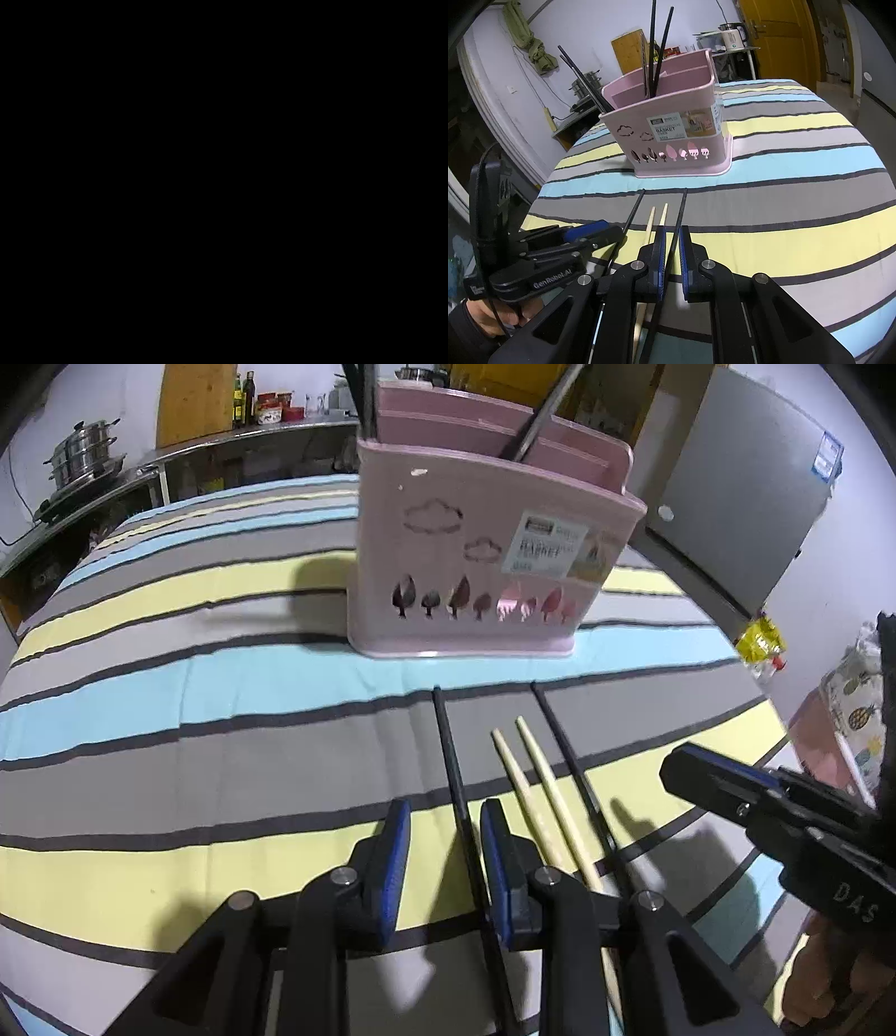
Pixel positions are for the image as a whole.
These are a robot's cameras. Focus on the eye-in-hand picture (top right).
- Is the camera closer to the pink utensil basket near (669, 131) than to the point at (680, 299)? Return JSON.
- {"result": false}
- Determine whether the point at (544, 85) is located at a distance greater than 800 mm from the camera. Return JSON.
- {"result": true}
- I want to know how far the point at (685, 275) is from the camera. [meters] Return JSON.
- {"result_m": 0.073}
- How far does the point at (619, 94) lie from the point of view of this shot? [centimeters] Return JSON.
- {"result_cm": 20.5}
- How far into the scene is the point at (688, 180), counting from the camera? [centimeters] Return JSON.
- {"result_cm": 21.7}
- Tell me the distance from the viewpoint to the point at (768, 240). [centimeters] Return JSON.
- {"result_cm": 13.1}
